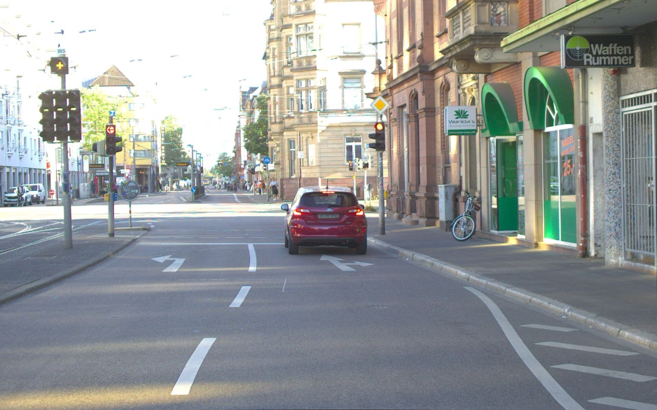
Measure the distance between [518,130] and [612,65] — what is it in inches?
386

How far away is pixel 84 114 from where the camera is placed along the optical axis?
997 inches

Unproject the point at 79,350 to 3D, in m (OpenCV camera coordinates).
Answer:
(-2.26, 1.37, 10.74)

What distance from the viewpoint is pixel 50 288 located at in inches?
661

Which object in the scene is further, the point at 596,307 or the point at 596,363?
the point at 596,307

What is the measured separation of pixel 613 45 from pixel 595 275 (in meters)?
3.44

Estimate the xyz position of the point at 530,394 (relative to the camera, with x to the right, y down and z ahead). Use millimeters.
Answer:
(1489, 1406, 8553)

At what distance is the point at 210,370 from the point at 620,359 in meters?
3.56

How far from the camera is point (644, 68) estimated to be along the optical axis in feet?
57.4

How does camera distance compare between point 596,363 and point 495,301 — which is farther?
point 495,301

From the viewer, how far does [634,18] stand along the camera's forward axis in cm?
1614

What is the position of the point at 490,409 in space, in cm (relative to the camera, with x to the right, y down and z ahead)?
(112, 141, 798)

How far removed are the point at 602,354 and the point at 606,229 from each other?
10.4 m

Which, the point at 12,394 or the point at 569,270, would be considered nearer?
the point at 12,394

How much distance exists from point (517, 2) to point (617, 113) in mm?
6781

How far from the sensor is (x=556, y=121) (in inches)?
923

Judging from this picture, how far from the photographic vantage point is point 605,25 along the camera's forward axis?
663 inches

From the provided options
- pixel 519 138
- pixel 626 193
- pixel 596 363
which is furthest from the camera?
pixel 519 138

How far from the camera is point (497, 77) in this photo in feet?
91.6

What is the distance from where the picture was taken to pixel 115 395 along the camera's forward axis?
853cm

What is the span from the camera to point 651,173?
18.2m

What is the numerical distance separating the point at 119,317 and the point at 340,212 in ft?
38.2

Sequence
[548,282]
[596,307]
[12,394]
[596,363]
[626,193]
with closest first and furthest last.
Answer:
1. [12,394]
2. [596,363]
3. [596,307]
4. [548,282]
5. [626,193]
